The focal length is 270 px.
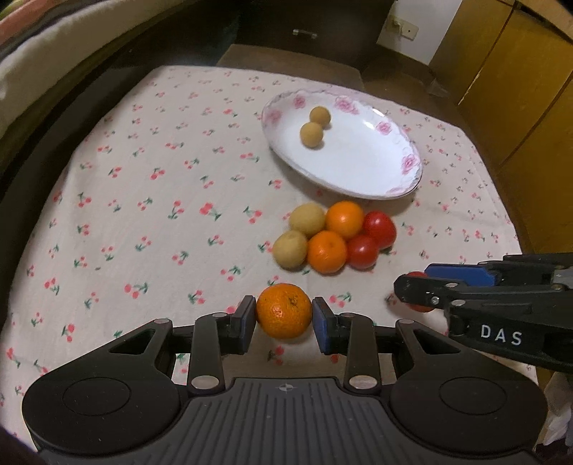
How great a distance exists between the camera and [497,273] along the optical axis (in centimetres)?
14.2

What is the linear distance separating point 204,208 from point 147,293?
3.51 inches

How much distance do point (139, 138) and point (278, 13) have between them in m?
0.907

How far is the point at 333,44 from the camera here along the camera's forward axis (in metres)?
0.850

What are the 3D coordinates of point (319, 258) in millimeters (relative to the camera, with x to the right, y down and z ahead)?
(26, 13, 208)

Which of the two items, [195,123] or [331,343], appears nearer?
[331,343]

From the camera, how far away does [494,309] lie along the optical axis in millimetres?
85

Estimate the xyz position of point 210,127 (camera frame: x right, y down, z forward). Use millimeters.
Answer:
(-89, -134, 284)

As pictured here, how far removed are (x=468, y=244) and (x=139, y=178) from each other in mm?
379

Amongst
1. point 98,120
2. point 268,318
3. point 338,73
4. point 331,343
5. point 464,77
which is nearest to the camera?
point 331,343

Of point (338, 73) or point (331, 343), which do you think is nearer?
point (331, 343)

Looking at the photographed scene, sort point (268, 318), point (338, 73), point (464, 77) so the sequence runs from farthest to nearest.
1. point (464, 77)
2. point (338, 73)
3. point (268, 318)

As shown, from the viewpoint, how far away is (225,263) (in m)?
0.209

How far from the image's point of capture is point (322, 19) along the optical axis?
0.753 m

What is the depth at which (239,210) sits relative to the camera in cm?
23.5

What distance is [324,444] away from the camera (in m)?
0.041

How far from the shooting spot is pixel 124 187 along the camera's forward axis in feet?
0.718

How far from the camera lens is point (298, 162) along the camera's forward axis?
26.6 centimetres

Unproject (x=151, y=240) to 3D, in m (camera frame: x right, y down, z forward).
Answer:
(-0.112, -0.001, 0.203)

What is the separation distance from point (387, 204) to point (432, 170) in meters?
0.126

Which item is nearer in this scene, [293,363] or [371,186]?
[293,363]

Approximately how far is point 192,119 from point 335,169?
180mm

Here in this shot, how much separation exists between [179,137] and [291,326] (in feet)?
0.776
